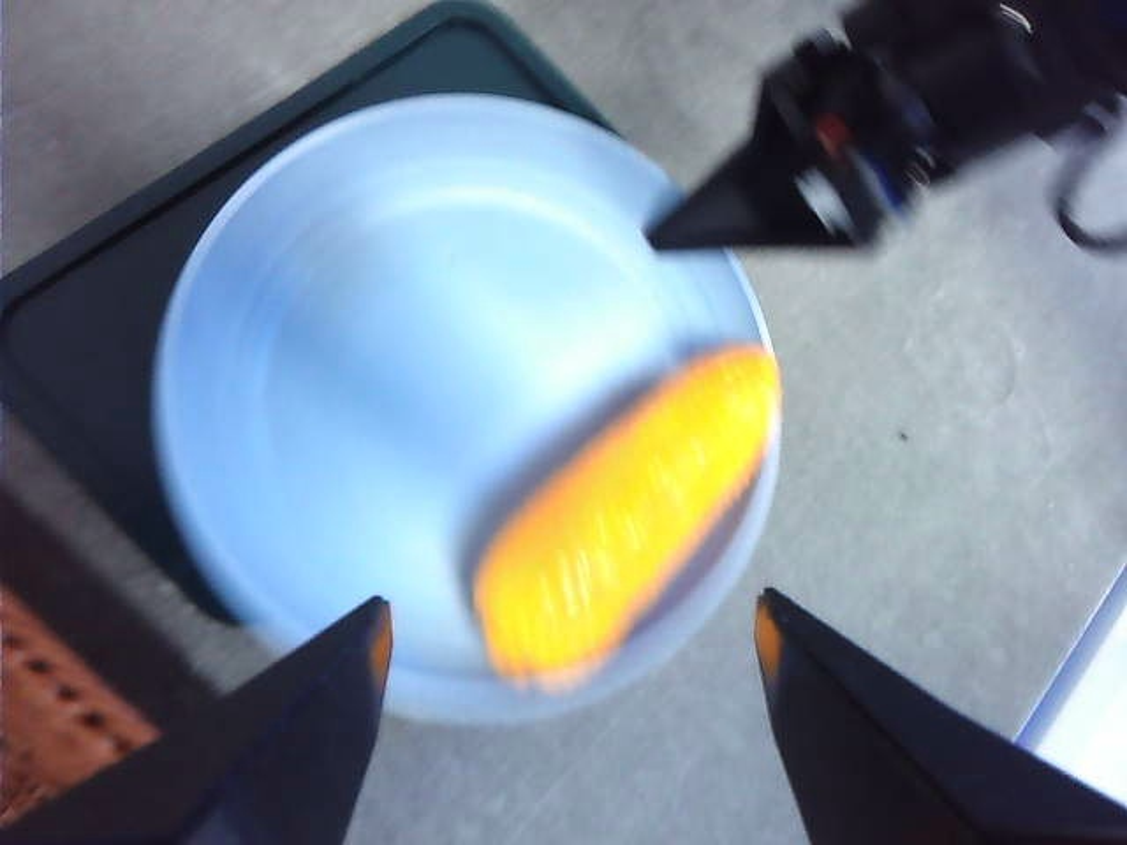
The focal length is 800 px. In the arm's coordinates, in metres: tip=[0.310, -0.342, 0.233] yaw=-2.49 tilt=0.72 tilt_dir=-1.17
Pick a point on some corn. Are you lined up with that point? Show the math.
Corn: pixel (626, 511)
Spot straight below the gripper: (470, 670)
Offset right in the picture ≈ 0.044 m
Offset up in the picture ≈ 0.047 m
Picture right, in the arm's axes = (cos(yaw), sin(yaw)) = (cos(-2.49), sin(-2.49)) = (-0.795, -0.606)
Picture up, in the arm's axes = (-sin(yaw), cos(yaw)) = (0.606, -0.795)
Move = offset right × picture right + offset up × picture up = 0.044 × (-0.795, -0.606) + 0.047 × (0.606, -0.795) = (-0.006, -0.064) m
New position = tip + move = (0.310, -0.342) + (-0.006, -0.064) = (0.304, -0.406) m
Length of the move = √((-0.006)² + (-0.064)²) = 0.064 m
Lined up (within 0.02 m)? 0.064 ≥ 0.02, so no
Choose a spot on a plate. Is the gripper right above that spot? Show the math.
Plate: pixel (388, 319)
Spot straight below the gripper: (470, 670)
Offset right in the picture ≈ -0.040 m
Offset up in the picture ≈ 0.122 m
Picture right, in the arm's axes = (cos(yaw), sin(yaw)) = (cos(-2.49), sin(-2.49)) = (-0.795, -0.606)
Picture up, in the arm's axes = (-sin(yaw), cos(yaw)) = (0.606, -0.795)
Move = offset right × picture right + offset up × picture up = -0.040 × (-0.795, -0.606) + 0.122 × (0.606, -0.795) = (0.106, -0.073) m
New position = tip + move = (0.310, -0.342) + (0.106, -0.073) = (0.416, -0.415) m
Length of the move = √(0.106² + (-0.073)²) = 0.129 m
Lined up (within 0.02 m)? 0.129 ≥ 0.02, so no
